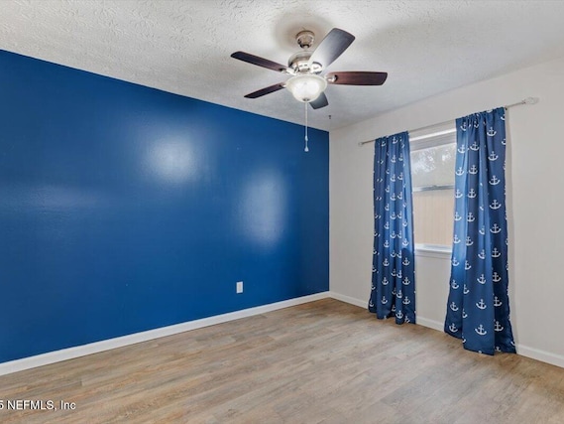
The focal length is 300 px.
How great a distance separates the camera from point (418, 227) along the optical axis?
138 inches

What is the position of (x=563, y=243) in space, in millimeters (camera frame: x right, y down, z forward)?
(2287, 258, 2396)

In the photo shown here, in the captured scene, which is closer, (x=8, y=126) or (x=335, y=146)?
(x=8, y=126)

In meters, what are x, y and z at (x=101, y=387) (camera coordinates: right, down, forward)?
(-1.31, 1.28, 2.17)

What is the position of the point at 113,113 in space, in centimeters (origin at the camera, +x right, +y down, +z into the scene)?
(-160, -93, 283)

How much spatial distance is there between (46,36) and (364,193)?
3.54m

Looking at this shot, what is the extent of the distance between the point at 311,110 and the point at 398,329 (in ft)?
8.89

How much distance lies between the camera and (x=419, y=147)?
345 centimetres

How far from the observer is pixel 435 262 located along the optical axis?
129 inches

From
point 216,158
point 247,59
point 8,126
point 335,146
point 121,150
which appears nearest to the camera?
point 247,59

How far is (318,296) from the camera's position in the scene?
14.3ft

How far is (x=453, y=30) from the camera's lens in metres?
2.06

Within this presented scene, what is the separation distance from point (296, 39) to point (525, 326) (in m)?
3.05

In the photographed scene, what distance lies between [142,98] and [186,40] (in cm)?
106

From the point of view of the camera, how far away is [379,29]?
6.74 ft

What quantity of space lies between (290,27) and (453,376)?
112 inches

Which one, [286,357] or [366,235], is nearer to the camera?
[286,357]

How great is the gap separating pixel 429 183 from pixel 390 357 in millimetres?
1941

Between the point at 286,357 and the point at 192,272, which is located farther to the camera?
the point at 192,272

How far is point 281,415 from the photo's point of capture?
1868mm

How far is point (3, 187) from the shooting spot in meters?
2.36

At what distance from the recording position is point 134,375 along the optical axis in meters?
2.32

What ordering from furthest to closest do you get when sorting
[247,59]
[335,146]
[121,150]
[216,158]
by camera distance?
1. [335,146]
2. [216,158]
3. [121,150]
4. [247,59]
